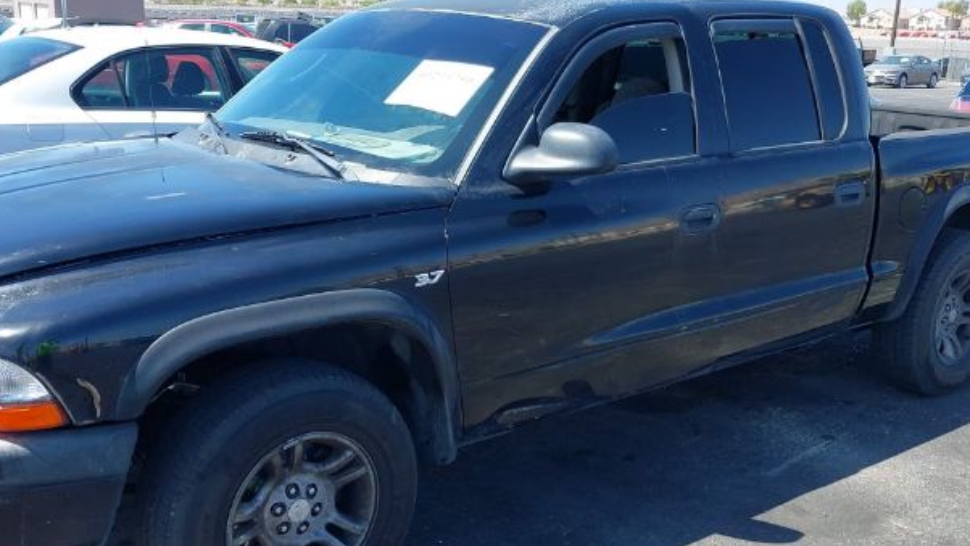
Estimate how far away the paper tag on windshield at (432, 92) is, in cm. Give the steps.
Opposite edges: (383, 103), (493, 70)
True size ≈ 39.3 cm
Size in the image = √((493 − 383)² + (103 − 70)²) = 115 px
Focal length ≈ 1070 px
Depth = focal length × true size ÷ size in the image = 1070 × 39.3 ÷ 115 = 365.7 cm
